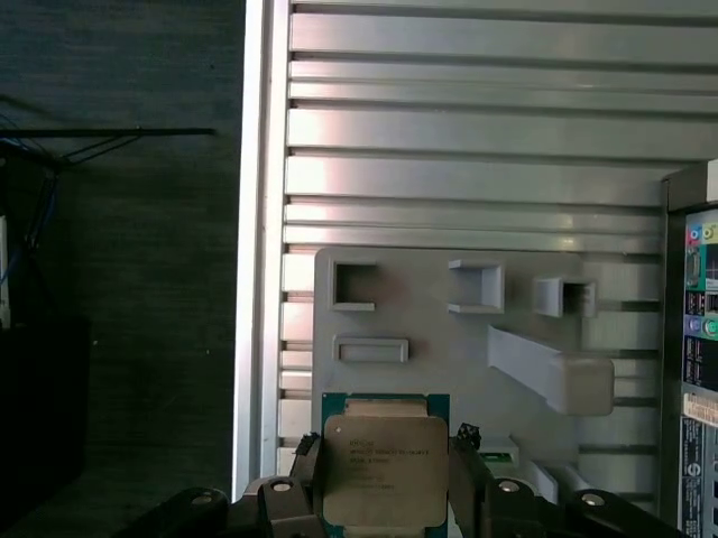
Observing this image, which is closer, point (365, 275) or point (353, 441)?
point (353, 441)

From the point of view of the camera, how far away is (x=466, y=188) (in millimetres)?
364

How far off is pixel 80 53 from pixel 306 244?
1263mm

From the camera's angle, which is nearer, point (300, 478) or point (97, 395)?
point (300, 478)

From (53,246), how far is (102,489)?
2.219ft

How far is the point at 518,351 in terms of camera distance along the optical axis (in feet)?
0.975

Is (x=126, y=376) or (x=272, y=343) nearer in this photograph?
(x=272, y=343)

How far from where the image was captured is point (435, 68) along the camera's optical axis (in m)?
0.364

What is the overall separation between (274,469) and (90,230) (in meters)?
1.108

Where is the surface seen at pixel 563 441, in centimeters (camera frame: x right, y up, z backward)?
(16.7, -13.5, -35.8)

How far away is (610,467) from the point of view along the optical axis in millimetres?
364

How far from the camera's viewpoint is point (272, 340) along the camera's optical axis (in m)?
0.363

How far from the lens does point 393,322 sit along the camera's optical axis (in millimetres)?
357

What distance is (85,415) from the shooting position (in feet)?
3.907

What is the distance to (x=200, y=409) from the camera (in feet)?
3.911

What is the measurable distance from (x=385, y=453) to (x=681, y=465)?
0.324 meters

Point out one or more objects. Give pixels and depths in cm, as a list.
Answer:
- cpu [384,469]: 15.3 cm
- grey plastic fixture plate [449,336]: 35.7 cm

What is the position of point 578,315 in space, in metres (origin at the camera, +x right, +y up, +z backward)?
(0.180, -0.033, -0.361)
